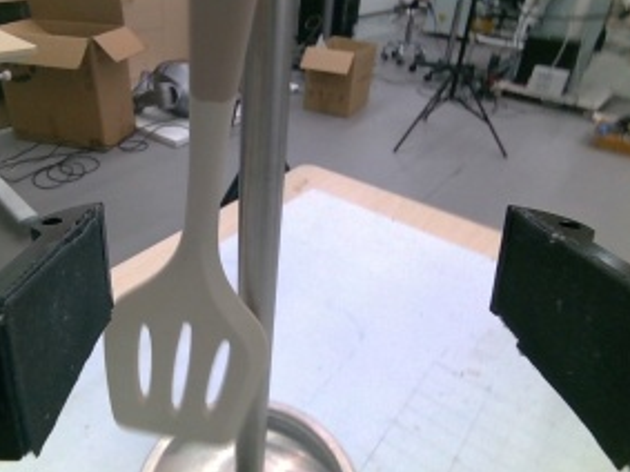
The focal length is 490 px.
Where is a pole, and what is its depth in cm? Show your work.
Location: (261, 163)
Edges: (239, 204), (281, 207)
Apparent span = √((281 − 239)² + (207 − 204)²) = 42 px
Real span ≈ 1.8 cm
Distance from the camera = focal length × real span / apparent span = 490 × 1.8 / 42 = 21.0 cm
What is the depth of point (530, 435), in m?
0.363
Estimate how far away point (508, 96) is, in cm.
337.5
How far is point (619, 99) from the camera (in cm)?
341.6
